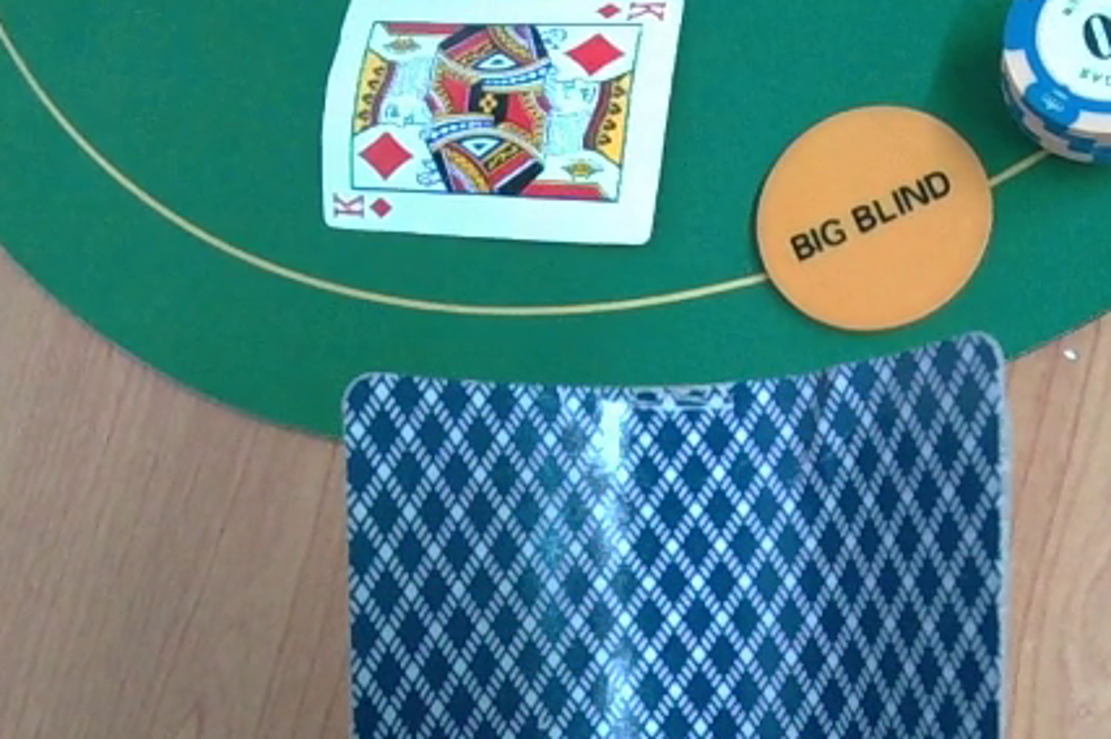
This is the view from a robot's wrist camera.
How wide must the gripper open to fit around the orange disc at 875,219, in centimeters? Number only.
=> 4.8
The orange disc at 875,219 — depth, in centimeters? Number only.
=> 21.5
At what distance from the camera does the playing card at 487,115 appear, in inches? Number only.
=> 9.4
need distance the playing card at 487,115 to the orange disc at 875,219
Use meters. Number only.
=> 0.095
